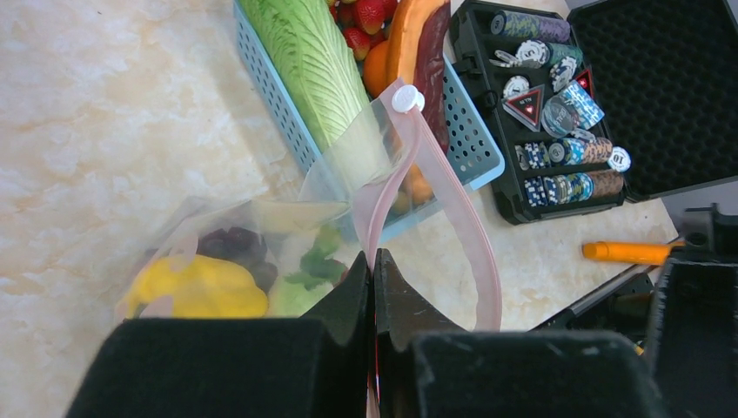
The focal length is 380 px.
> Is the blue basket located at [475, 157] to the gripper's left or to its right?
Right
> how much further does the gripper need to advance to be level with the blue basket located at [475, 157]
Approximately 267 millimeters
